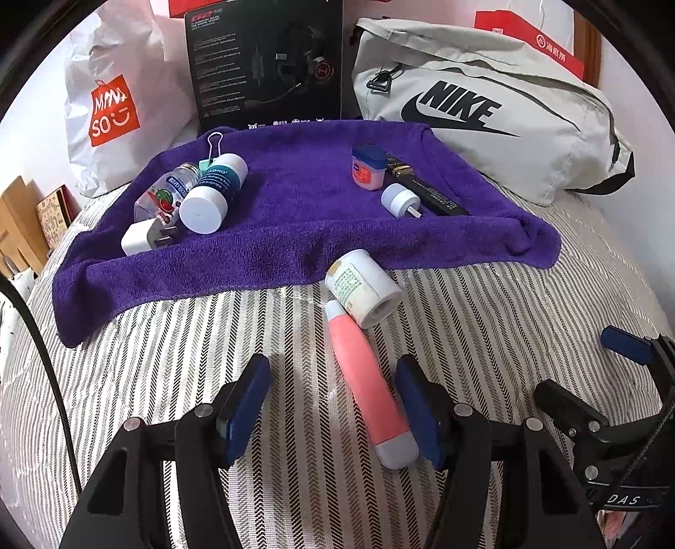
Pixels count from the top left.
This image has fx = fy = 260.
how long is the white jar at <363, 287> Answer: Roughly 3.9 cm
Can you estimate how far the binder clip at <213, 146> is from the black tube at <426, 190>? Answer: Roughly 21.5 cm
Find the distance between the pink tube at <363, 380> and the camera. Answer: Roughly 10.8 cm
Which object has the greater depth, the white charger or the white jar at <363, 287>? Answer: The white charger
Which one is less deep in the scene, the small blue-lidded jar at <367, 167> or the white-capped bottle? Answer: The white-capped bottle
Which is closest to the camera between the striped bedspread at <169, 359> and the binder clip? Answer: The striped bedspread
